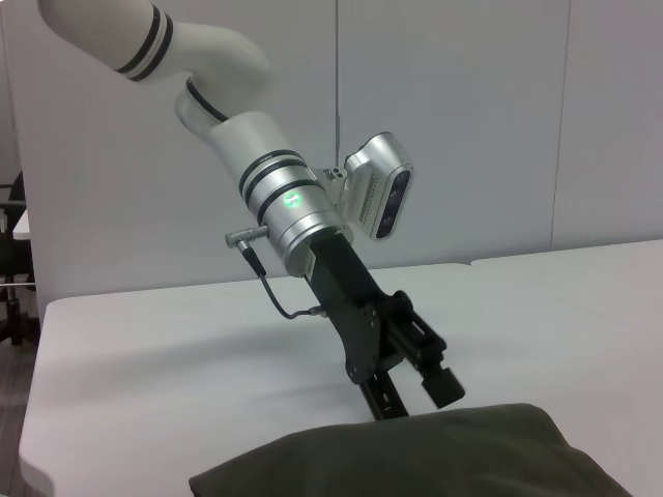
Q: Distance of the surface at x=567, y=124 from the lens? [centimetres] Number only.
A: 103.6
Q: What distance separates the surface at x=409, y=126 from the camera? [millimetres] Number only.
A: 938
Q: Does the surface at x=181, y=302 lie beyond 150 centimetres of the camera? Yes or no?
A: No
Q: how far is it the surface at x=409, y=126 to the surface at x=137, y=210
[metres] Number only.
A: 0.409
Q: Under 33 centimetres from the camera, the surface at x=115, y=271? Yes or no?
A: No
